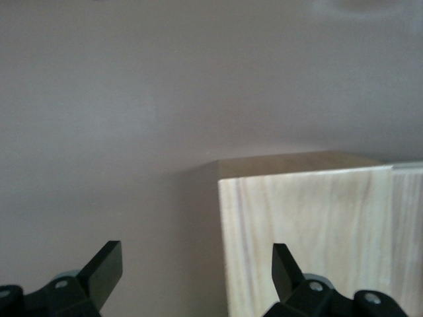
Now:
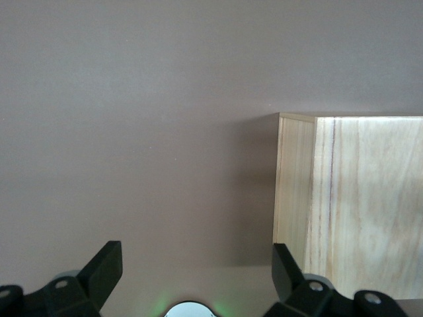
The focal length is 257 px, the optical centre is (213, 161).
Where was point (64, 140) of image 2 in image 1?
[10, 202]
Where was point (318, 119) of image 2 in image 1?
[221, 181]
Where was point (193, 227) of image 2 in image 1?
[144, 281]
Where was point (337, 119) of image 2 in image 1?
[241, 180]
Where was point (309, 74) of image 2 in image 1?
[245, 119]
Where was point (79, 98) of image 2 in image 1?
[21, 160]
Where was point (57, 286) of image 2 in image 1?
on the gripper
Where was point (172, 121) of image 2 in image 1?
[112, 176]
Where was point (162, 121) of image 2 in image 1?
[102, 177]
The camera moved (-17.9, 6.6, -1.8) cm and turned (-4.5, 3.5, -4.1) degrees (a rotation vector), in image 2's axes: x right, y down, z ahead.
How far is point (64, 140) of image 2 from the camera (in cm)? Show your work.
Match in image 1: (10, 202)
Lens distortion: small
With the camera's turn undone = (10, 202) rotated by (4.5, -3.5, 4.1) degrees = (-17, 167)
Disparity in x = -17 − 64 = -81 px
Pixels from centre = -17 − 213 = -230 px
Depth = (focal length × move right − pixels from centre × move ahead) / disparity = (257 × (-17.9) − (-230) × (-1.8)) / (-81) = (-4600.3 − 414) / (-81) = -5014.3 / (-81) = 61.9 cm
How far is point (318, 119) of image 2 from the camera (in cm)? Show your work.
Match in image 1: (221, 181)
Lens distortion: small
With the camera's turn undone = (221, 181) rotated by (4.5, -3.5, 4.1) degrees = (205, 161)
Disparity in x = 205 − 318 = -113 px
Pixels from centre = 205 − 213 = -8 px
Depth = (focal length × move right − pixels from centre × move ahead) / disparity = (257 × (-17.9) − (-8) × (-1.8)) / (-113) = (-4600.3 − 14.4) / (-113) = -4614.7 / (-113) = 40.8 cm
